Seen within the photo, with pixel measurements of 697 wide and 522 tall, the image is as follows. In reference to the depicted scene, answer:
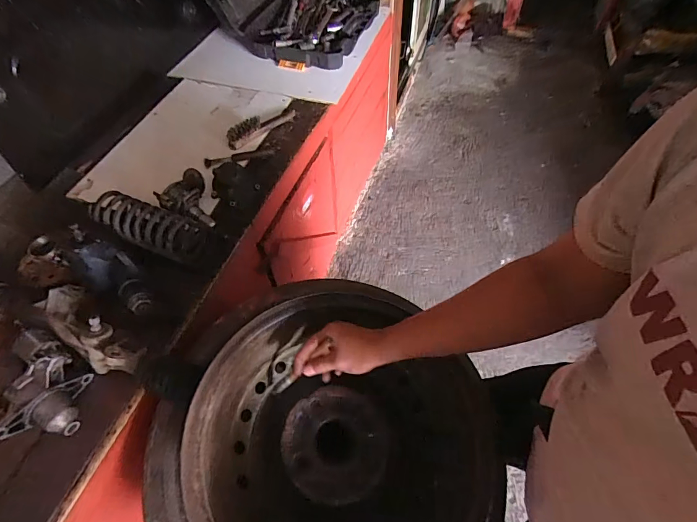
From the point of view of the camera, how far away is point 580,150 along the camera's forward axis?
6.238 ft

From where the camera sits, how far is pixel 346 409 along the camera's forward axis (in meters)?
0.634

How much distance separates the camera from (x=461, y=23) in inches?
91.69

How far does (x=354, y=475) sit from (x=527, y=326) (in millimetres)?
339

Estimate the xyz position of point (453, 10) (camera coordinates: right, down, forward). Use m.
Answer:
(0.639, -1.533, 2.357)

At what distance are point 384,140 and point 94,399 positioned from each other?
5.243 feet

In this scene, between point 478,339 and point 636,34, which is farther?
point 636,34

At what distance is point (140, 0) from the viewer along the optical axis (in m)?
1.030

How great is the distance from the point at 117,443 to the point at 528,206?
1.680m

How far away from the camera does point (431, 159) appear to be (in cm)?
187.3

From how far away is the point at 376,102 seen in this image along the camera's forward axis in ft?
5.445

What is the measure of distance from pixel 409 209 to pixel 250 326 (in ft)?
4.175

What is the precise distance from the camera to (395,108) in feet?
6.788

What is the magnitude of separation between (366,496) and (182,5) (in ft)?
4.362

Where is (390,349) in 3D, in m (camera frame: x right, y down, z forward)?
(0.054, 0.113, 0.515)

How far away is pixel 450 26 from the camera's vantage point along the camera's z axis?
234.2cm

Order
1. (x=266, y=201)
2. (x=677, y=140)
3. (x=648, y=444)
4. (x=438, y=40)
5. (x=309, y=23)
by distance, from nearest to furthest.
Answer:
(x=677, y=140) < (x=648, y=444) < (x=266, y=201) < (x=309, y=23) < (x=438, y=40)

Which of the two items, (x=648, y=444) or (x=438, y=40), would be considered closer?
(x=648, y=444)

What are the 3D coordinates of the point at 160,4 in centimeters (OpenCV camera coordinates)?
(-53.4, -72.8, 107.5)

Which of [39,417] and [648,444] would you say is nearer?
[648,444]

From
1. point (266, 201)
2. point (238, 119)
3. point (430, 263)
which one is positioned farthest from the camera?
point (430, 263)

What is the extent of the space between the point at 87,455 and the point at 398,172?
1.536 meters

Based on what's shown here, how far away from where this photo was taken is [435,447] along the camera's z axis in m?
0.614
